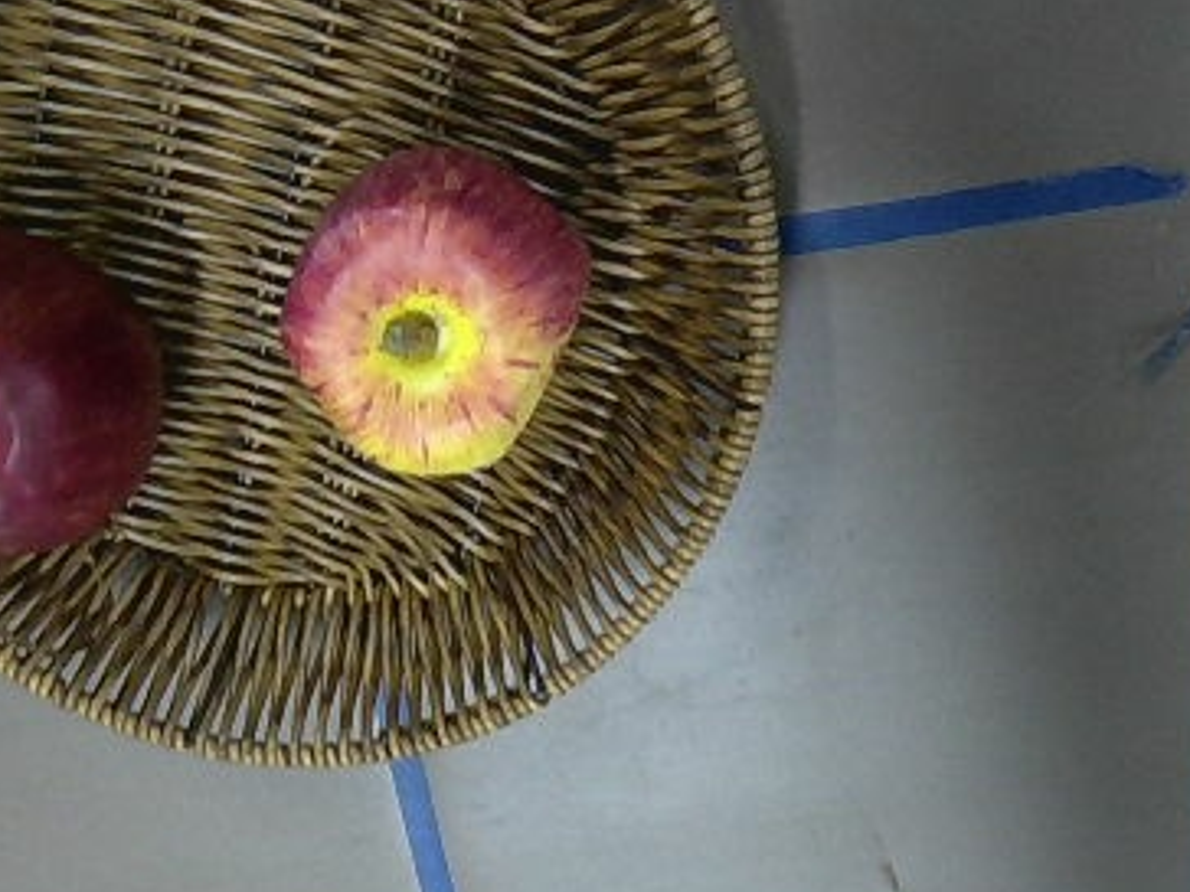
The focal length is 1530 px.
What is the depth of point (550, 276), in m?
0.338
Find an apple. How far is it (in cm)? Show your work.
Location: (439, 282)
Edges: (360, 447), (502, 164)
Apparent size = sqrt((502 - 360)^2 + (447 - 164)^2) = 317 px
Real size: about 7.1 cm
Depth = focal length * real size / apparent size = 1530 * 7.1 / 317 = 34.3 cm
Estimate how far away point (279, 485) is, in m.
0.414
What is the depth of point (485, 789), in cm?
45.7
